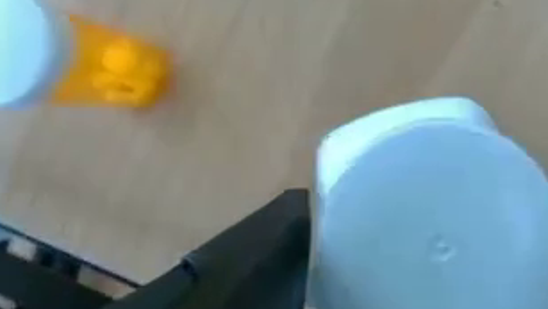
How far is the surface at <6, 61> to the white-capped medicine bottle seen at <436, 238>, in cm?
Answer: ~9.6 cm
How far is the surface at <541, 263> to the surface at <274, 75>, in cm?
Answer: ~11.4 cm
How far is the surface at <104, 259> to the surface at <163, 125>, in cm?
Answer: ~4.6 cm
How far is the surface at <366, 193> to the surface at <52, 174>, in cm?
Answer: ~14.1 cm
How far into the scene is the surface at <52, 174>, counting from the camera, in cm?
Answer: I'd say 20.0 cm.
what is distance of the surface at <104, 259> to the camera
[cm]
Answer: Close to 19.7 cm.
